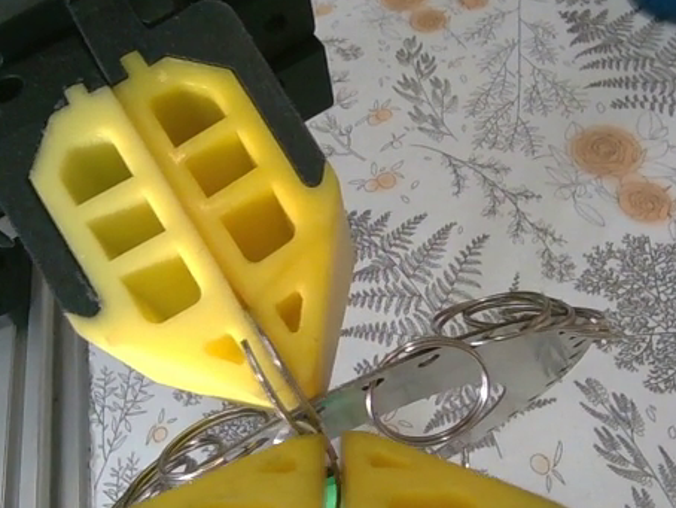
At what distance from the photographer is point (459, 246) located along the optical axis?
323 millimetres

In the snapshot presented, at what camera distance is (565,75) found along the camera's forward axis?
1.256 ft

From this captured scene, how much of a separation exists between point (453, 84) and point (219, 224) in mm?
332

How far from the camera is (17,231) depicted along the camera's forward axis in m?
0.098

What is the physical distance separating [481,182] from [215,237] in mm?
271

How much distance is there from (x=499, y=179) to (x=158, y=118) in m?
0.273

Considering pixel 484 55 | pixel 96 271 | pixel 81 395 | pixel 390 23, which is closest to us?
pixel 96 271

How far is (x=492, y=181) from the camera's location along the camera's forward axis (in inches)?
13.58

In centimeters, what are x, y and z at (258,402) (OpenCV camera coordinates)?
(-1.3, 2.5, 9.8)

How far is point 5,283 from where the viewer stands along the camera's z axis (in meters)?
0.351

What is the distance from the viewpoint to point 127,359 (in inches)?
3.83

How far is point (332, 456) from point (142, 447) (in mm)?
230

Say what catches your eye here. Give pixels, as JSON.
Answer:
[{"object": "keys", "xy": [523, 365]}]

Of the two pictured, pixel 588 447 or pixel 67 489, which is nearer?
pixel 588 447

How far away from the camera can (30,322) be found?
1.130 feet

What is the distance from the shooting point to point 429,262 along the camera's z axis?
32.1cm

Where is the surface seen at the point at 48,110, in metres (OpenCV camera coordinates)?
(-0.053, -0.026, 0.104)

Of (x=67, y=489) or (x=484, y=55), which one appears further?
(x=484, y=55)
